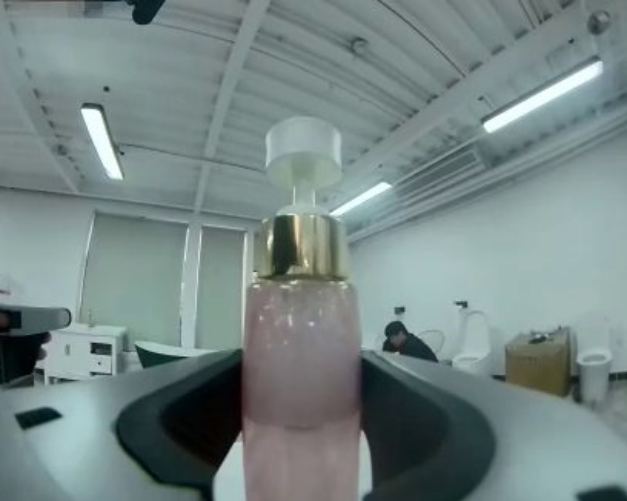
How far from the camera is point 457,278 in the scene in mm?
3178

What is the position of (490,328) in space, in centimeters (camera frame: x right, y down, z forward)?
(241.2, 106.5, 266.6)

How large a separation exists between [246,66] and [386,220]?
3.120m

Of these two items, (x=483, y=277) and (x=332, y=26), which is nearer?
(x=332, y=26)

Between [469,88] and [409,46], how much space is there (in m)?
0.648

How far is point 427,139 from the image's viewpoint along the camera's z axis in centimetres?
238.3

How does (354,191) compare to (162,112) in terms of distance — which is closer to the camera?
(162,112)

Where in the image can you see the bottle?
(301, 374)

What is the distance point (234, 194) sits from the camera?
11.584ft

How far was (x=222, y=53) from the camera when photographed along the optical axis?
51.72 inches

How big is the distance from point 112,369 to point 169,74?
336.0 centimetres

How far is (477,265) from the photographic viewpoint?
2.918 meters

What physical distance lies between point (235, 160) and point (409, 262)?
10.589 ft

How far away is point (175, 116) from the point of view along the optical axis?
1.840 m

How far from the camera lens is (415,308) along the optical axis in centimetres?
376.2

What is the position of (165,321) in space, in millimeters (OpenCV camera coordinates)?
(-2295, 1138, 3136)

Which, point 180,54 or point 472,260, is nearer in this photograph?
point 180,54

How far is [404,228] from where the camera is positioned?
159.07 inches
